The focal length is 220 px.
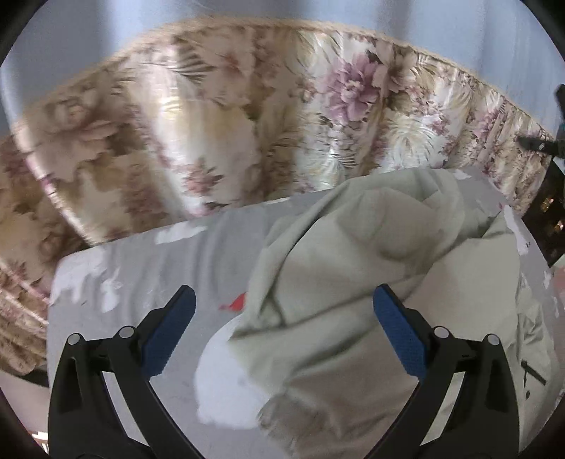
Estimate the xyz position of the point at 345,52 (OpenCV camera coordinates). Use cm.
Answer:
(8.7, -23.9, 22.0)

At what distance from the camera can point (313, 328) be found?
16.5 cm

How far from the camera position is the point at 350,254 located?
179 mm

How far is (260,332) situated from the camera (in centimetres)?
16.9

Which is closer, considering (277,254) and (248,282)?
(277,254)

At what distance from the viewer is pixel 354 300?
180mm

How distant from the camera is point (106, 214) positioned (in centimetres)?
26.0

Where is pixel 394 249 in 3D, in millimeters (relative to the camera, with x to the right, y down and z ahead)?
(118, 25, 207)

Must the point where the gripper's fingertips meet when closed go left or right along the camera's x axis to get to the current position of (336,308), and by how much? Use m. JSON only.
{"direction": "right", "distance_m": 0.047}

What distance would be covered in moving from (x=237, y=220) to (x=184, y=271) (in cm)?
9.9

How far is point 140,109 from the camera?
0.21 metres

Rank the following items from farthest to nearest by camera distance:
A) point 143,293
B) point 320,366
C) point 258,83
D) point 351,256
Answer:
point 258,83 > point 143,293 > point 351,256 > point 320,366

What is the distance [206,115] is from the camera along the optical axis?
19.6 centimetres

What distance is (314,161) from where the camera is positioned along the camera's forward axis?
15.87 inches

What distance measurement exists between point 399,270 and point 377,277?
29 mm

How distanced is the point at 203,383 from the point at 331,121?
0.40 m

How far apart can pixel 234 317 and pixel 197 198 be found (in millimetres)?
164

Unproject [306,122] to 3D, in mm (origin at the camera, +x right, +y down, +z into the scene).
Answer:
(42, -180, 349)

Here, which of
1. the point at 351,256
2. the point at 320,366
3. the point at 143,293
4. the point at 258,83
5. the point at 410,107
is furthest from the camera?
the point at 410,107

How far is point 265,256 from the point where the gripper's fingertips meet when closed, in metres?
0.07

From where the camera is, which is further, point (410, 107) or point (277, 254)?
point (410, 107)

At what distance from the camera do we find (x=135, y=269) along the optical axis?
241 millimetres

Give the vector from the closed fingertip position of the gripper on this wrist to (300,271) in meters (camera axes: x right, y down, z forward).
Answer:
(0.015, 0.004, 0.053)

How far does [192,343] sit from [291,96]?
37.4 cm

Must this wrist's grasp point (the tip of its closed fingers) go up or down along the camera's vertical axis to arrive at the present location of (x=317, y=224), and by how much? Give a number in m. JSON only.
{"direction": "up", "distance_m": 0.036}

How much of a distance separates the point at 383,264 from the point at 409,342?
0.473 ft

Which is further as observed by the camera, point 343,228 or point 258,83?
point 258,83
